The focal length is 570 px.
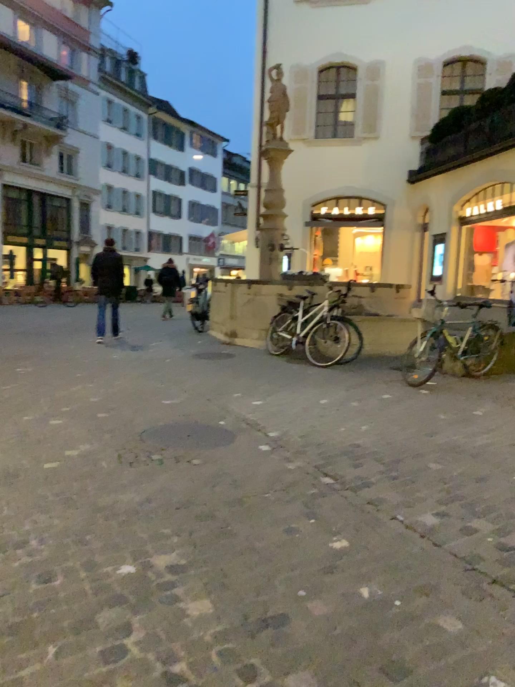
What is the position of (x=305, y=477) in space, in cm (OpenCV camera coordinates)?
(32, 91, 365)

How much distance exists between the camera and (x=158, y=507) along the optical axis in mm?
3072

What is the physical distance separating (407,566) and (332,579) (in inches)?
15.3

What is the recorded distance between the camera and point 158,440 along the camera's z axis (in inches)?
169

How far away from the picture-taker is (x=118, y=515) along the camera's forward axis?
2.94 m

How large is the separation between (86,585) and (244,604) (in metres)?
0.65

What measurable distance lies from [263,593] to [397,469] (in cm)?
180

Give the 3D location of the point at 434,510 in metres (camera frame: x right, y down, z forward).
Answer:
(1.01, 0.98, 3.20)

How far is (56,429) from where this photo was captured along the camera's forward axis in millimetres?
4383

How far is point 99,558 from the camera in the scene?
98.4 inches

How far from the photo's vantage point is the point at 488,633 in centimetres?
211

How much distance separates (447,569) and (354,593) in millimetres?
516

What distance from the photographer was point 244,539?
2756mm

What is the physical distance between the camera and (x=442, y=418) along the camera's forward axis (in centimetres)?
498

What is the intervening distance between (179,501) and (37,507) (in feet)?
2.45

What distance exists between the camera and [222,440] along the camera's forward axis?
4.38 metres

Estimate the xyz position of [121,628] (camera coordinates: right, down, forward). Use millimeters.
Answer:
(-485, 1043, 2029)
